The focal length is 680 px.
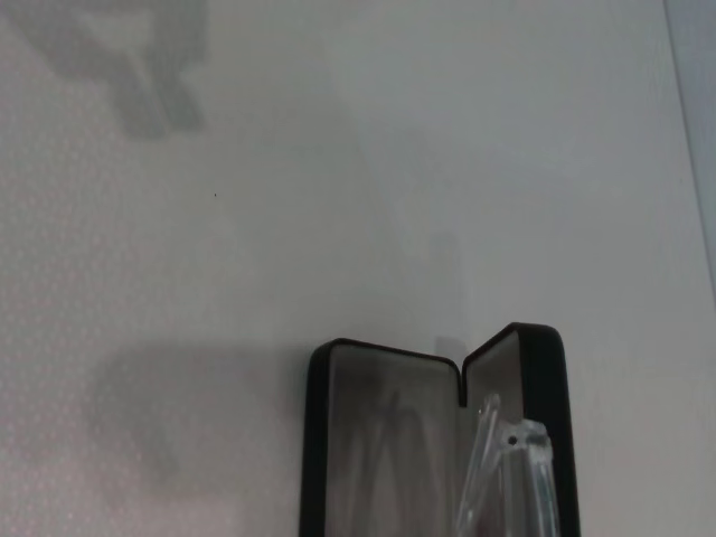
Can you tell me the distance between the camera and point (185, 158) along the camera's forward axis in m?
0.258

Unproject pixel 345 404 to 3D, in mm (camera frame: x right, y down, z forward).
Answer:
(-7, 49, 250)

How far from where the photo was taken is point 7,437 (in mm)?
201

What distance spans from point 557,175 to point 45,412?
0.925 feet

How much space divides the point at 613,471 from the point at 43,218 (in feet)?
0.904

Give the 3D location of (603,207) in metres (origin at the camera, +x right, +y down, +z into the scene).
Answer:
(0.137, -0.036, 0.391)

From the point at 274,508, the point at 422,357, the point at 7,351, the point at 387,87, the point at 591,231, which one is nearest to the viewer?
the point at 7,351

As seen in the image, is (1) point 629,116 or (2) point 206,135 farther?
(1) point 629,116

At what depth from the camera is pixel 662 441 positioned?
359mm

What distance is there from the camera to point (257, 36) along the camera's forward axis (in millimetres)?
294

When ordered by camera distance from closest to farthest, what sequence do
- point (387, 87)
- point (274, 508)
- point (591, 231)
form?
1. point (274, 508)
2. point (387, 87)
3. point (591, 231)

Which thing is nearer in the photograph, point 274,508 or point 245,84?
point 274,508

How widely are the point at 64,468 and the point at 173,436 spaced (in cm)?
3.4

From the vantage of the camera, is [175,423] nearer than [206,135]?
Yes

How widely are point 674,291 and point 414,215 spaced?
0.188 metres

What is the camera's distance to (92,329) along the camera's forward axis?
22.2cm

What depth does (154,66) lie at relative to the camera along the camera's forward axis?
0.263 metres

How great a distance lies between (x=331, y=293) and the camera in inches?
10.87

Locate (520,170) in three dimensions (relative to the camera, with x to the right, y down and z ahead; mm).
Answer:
(83, -53, 362)

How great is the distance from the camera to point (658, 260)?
405 mm

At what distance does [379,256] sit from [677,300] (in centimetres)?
21.0

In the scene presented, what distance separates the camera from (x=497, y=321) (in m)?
0.320

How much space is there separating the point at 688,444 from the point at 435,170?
205 mm
